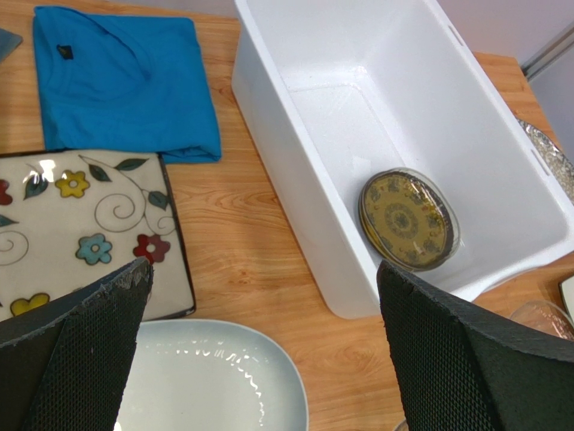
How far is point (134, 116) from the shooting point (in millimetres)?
473

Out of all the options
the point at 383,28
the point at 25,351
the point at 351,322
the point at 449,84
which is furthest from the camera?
the point at 383,28

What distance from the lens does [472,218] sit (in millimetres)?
541

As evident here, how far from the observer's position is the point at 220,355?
0.400 meters

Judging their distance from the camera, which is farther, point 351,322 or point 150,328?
point 351,322

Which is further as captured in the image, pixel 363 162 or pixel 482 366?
pixel 363 162

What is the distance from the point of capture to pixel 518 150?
489 millimetres

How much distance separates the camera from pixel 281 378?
1.321ft

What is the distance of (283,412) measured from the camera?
39.4cm

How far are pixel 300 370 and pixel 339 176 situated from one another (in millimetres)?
273

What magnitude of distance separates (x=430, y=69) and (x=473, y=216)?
219 mm

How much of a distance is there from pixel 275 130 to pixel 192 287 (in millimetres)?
198

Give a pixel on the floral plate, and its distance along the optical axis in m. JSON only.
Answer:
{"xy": [56, 224], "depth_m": 0.402}

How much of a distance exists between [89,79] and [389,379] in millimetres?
524

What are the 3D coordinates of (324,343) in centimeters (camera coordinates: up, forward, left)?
(-15.2, 46.0, -4.4)

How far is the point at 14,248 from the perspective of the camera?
37.6 centimetres

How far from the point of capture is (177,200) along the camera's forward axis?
1.531 feet

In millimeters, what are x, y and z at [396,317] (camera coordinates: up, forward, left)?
(-33, 127, -35)
